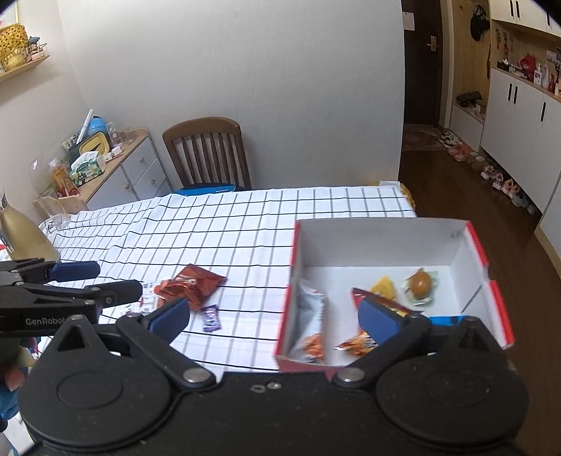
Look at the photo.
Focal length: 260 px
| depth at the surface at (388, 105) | 1021 millimetres |
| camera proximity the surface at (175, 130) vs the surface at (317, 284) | the surface at (317, 284) |
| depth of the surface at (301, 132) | 1163 millimetres |
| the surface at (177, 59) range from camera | 907 millimetres |
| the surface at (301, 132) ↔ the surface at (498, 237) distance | 1448 millimetres |
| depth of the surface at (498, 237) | 1263 millimetres |
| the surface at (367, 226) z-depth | 367 millimetres |
